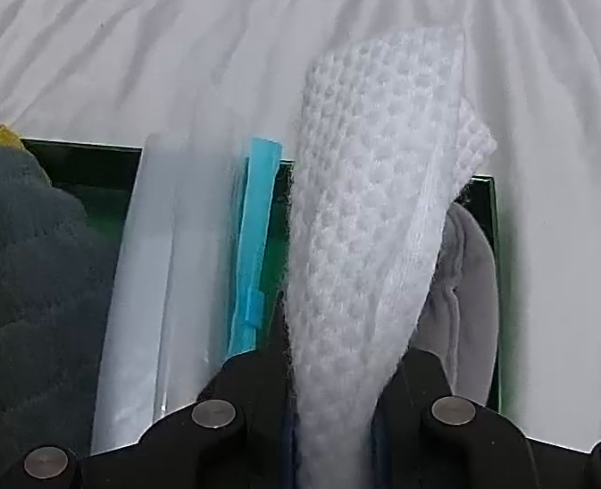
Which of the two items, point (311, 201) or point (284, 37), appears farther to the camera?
point (284, 37)

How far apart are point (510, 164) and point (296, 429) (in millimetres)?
166

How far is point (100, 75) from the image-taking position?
0.237 metres

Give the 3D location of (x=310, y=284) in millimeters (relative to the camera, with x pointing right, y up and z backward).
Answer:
(2, -6, -92)

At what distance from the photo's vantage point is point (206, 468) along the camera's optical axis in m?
0.075

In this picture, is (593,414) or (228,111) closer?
(593,414)

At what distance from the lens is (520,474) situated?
0.066 metres

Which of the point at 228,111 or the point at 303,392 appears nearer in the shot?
the point at 303,392

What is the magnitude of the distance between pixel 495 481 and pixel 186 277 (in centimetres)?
10.2

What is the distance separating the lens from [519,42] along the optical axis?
25.0 centimetres

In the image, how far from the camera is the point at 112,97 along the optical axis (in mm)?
229

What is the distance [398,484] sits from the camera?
0.072 m

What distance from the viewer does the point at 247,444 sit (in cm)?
8.0

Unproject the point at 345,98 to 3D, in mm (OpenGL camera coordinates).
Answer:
(8, 26, -98)

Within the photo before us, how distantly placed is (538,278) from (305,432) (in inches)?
5.42

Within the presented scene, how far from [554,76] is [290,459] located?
8.75 inches

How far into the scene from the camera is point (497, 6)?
0.267 metres

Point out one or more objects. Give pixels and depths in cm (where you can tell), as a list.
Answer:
- dark green box (87, 152): 21.0 cm
- white waffle-weave cloth (373, 181): 9.1 cm
- clear zip bag (159, 271)
- grey-blue towel (25, 271)
- grey cloth (471, 298)
